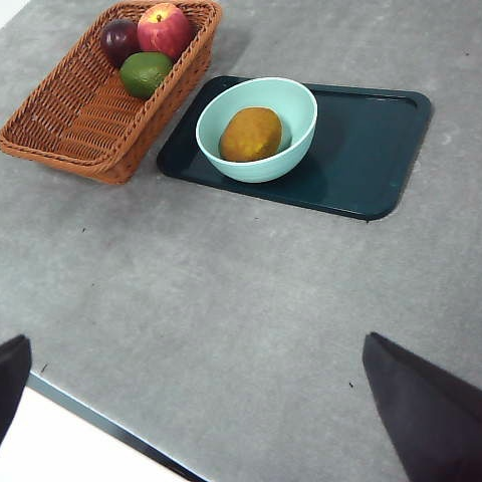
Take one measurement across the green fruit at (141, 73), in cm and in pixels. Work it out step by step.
Physical span ≈ 6.2 cm
Edge pixels: (128, 93), (156, 52)
Span in the image = √((156 - 128)² + (93 - 52)²) = 50 px
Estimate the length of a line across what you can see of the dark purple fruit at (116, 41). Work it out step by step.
Physical span ≈ 5.6 cm
Edge pixels: (104, 52), (137, 25)
Span in the image = √((137 - 104)² + (52 - 25)²) = 43 px
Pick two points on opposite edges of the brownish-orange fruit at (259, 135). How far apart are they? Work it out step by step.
Physical span ≈ 6.0 cm
Edge pixels: (222, 135), (281, 135)
Span in the image = 281 - 222 = 59 px
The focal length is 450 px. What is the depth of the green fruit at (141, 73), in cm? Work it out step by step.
Distance from the camera = focal length × physical span / span in the image = 450 × 6.2 / 50 = 55.8 cm
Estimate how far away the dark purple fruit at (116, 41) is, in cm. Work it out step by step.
Distance from the camera = focal length × physical span / span in the image = 450 × 5.6 / 43 = 58.6 cm
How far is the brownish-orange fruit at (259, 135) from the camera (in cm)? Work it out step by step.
Distance from the camera = focal length × physical span / span in the image = 450 × 6.0 / 59 = 45.8 cm
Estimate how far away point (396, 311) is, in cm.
36.2
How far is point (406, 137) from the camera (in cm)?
44.9
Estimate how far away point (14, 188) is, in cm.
59.1
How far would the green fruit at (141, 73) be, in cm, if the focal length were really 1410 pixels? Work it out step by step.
Distance from the camera = focal length × physical span / span in the image = 1410 × 6.2 / 50 = 174.8 cm
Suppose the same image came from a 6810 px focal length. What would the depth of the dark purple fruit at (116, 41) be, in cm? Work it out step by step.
Distance from the camera = focal length × physical span / span in the image = 6810 × 5.6 / 43 = 886.9 cm
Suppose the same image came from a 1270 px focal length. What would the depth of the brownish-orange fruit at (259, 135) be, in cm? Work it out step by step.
Distance from the camera = focal length × physical span / span in the image = 1270 × 6.0 / 59 = 129.2 cm
